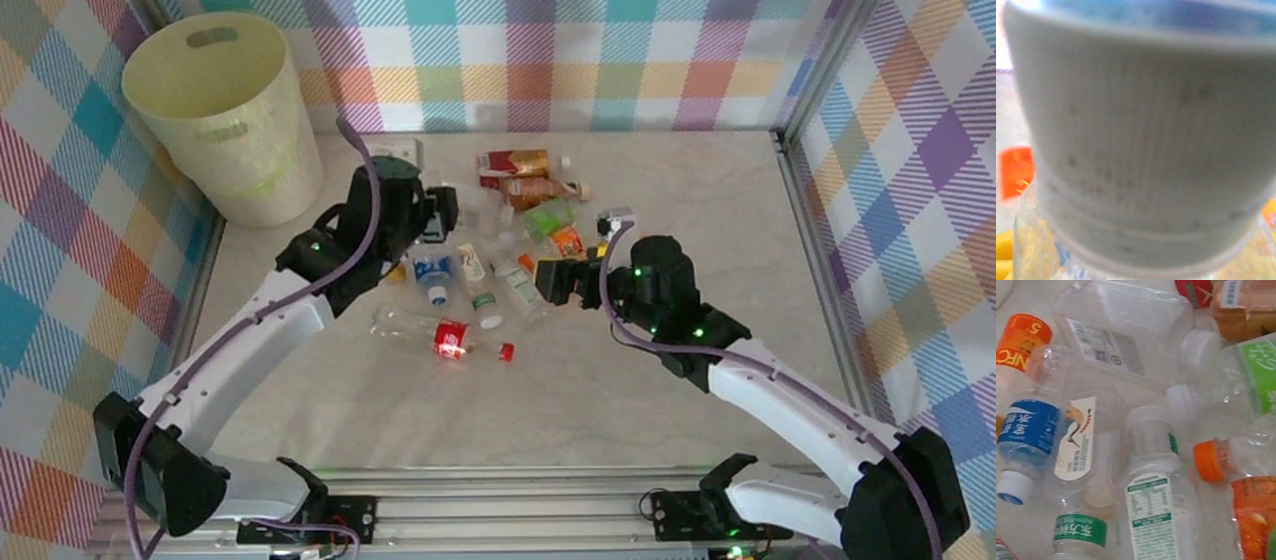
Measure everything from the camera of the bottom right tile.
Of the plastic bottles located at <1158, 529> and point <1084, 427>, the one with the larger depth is point <1084, 427>.
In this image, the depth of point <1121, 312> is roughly 35.8 cm.
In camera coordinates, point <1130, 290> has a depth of 36.8 cm.
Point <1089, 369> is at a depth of 44.5 cm.
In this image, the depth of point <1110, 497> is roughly 31.2 cm.
